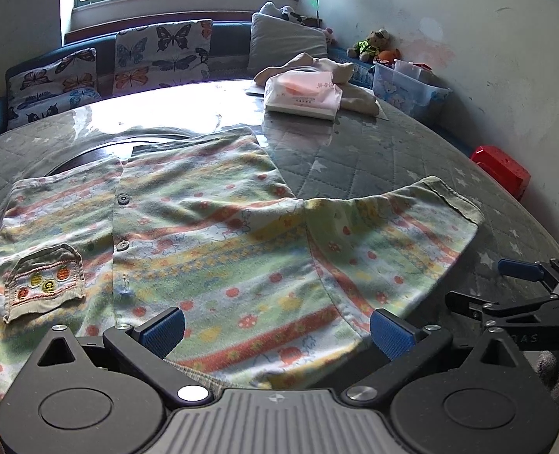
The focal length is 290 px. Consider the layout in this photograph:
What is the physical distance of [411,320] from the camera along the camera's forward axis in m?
0.213

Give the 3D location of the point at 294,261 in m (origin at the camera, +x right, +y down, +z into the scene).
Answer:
(0.012, 0.028, 0.234)

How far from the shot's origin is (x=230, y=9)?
2.076 meters

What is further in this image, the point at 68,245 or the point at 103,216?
the point at 103,216

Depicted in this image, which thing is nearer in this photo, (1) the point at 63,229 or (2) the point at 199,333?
(2) the point at 199,333

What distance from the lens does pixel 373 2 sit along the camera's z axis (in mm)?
1637

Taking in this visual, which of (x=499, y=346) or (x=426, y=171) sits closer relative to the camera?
(x=499, y=346)

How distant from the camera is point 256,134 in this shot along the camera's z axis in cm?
40.7

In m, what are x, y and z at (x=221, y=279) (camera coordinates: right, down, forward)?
(-0.045, 0.040, 0.215)

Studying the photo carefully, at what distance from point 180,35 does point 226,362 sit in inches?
75.76

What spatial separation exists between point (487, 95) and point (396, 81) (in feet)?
1.857

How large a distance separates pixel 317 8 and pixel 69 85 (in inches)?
86.30

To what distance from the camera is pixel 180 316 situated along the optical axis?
132 millimetres

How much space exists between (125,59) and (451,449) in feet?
6.471

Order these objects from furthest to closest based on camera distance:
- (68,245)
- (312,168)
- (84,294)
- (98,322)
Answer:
(312,168) → (68,245) → (84,294) → (98,322)

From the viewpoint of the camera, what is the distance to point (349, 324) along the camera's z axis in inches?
7.59

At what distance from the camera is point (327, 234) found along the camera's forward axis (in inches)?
10.12

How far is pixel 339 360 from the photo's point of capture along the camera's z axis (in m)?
0.170

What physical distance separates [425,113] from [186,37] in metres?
1.530

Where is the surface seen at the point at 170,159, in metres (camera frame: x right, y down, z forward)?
(-0.137, -0.086, 0.338)

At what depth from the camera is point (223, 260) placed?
22.9 centimetres

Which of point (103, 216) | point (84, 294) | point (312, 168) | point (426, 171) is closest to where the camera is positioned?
point (84, 294)

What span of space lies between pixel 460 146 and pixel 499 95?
417mm
